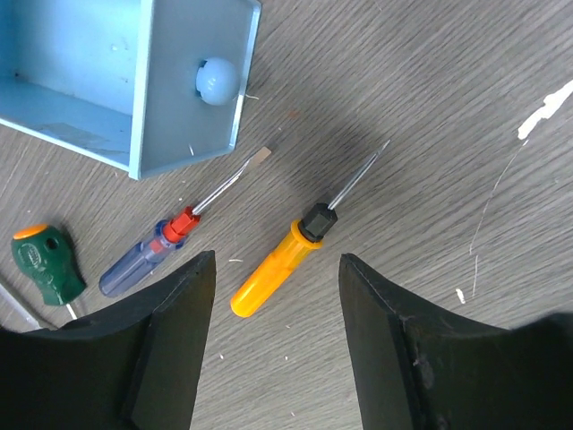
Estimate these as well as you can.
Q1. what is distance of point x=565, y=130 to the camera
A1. 13.8 centimeters

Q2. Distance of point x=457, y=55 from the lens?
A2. 14.4 centimeters

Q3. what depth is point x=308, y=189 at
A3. 18.4 centimeters

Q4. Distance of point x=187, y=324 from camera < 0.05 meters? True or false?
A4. false

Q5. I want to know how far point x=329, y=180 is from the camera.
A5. 17.9 centimeters

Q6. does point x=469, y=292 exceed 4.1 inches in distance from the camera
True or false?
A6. true

